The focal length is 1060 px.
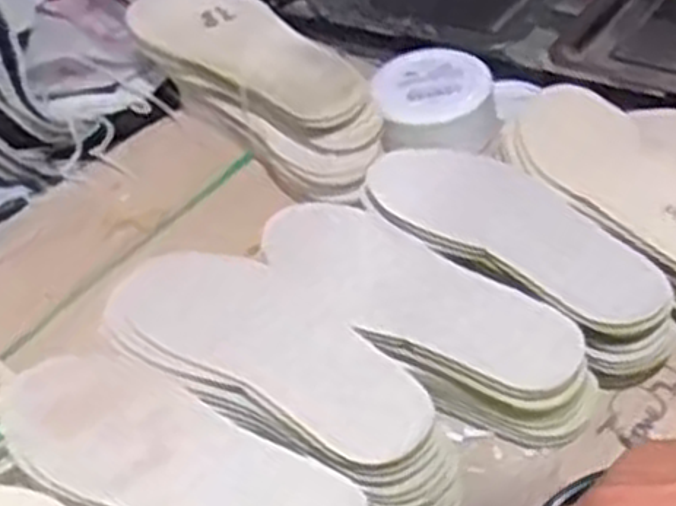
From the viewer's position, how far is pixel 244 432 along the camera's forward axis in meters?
0.636

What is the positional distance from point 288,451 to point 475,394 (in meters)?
0.126

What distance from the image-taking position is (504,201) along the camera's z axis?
2.478ft

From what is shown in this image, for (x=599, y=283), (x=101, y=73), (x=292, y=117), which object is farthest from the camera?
(x=101, y=73)

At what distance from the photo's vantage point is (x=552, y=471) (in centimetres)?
66.9

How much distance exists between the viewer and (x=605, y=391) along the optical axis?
69.6 centimetres

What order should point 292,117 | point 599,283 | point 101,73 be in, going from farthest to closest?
1. point 101,73
2. point 292,117
3. point 599,283

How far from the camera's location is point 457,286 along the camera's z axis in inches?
28.17

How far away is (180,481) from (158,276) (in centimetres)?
18.2

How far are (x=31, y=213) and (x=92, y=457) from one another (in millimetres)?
353

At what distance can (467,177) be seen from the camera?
779 mm

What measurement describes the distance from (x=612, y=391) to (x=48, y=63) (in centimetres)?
63.5

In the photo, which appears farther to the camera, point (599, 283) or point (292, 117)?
point (292, 117)

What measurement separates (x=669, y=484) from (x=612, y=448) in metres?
0.285

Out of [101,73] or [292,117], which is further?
[101,73]

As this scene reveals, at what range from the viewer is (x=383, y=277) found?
724 mm

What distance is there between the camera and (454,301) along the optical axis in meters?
0.705

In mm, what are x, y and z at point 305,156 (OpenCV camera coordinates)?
(-21, -76, 883)

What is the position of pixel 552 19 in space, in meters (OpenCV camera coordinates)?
(0.283, -0.308, 1.391)

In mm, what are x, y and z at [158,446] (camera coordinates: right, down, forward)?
(-98, 112, 643)

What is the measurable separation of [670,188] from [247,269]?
11.89 inches

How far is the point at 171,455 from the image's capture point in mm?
636
